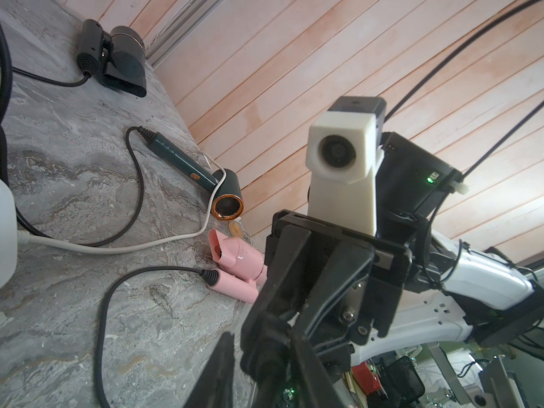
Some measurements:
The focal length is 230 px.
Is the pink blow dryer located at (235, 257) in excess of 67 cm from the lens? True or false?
False.
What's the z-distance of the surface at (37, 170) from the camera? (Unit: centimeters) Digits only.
22.8
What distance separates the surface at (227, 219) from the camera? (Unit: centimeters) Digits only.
53.7
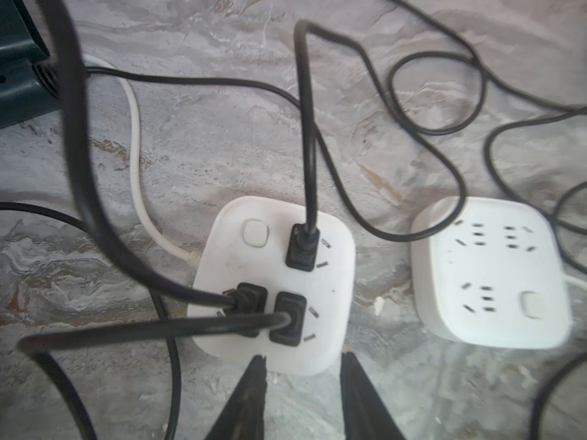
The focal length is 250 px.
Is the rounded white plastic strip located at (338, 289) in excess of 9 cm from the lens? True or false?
True.
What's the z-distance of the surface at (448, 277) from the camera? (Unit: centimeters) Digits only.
15.8
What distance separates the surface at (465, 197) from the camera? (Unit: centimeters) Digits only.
16.8
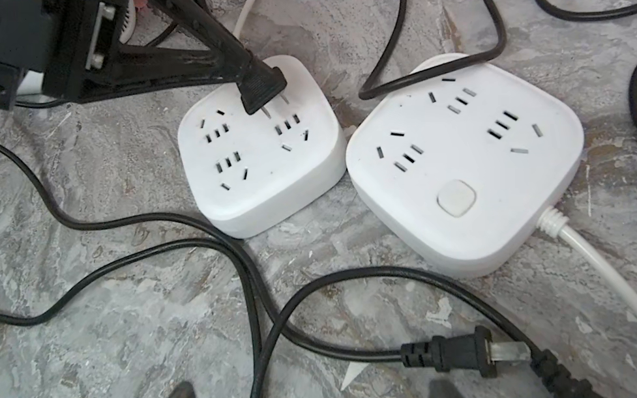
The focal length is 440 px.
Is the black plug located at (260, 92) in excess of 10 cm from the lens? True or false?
True.
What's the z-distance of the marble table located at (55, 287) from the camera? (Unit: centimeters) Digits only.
30.8
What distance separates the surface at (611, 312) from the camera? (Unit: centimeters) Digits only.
20.1
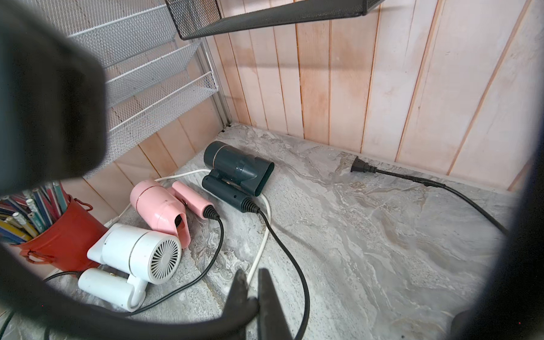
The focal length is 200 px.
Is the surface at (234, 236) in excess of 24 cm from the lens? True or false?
True.
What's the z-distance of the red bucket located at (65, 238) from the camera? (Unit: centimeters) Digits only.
30.5
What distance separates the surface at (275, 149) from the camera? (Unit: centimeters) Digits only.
49.9
